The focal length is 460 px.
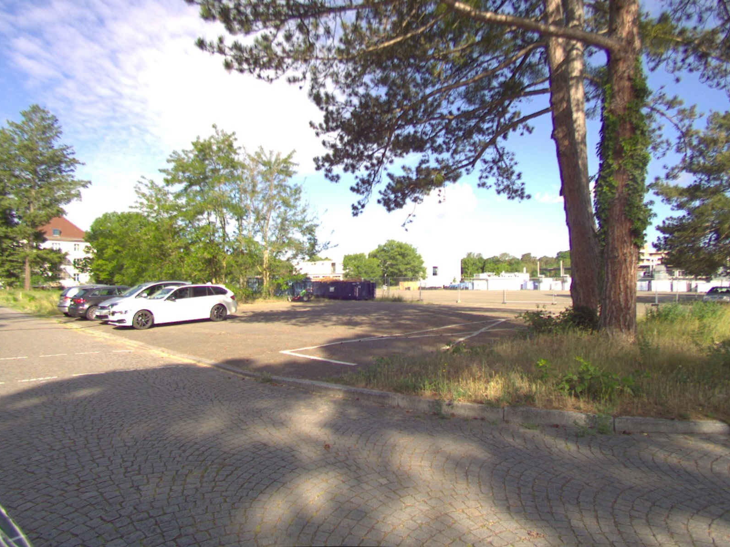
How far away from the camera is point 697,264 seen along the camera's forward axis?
3981 cm

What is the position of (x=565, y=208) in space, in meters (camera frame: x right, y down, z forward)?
(4.86, -1.54, 11.32)

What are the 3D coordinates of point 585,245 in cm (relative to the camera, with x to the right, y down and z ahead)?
(502, -62, 1068)

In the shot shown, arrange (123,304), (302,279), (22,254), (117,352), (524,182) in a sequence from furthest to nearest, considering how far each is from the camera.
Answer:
(22,254)
(302,279)
(524,182)
(123,304)
(117,352)

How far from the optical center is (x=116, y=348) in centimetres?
1096

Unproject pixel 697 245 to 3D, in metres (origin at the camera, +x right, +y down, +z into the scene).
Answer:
(26.70, -2.18, 38.19)

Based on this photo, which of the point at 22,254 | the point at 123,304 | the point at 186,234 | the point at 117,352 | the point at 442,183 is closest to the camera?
the point at 117,352

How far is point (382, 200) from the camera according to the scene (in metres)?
15.1

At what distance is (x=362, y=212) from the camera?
574 inches

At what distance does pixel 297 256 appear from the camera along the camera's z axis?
1180 inches

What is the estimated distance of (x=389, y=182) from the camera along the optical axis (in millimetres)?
16321

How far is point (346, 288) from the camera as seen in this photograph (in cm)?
3879

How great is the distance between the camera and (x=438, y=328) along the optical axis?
13445 mm

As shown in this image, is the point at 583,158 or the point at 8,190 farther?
the point at 8,190

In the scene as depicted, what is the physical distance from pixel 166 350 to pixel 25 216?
242 ft

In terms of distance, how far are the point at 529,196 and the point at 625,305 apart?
849 cm

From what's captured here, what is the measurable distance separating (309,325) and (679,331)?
9.95 metres

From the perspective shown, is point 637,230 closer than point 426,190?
Yes

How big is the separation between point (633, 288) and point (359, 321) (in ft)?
28.2

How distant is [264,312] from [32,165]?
70.1 metres

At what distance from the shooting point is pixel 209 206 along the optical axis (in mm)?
23962

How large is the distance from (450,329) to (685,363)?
6808mm

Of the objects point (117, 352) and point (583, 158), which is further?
point (583, 158)
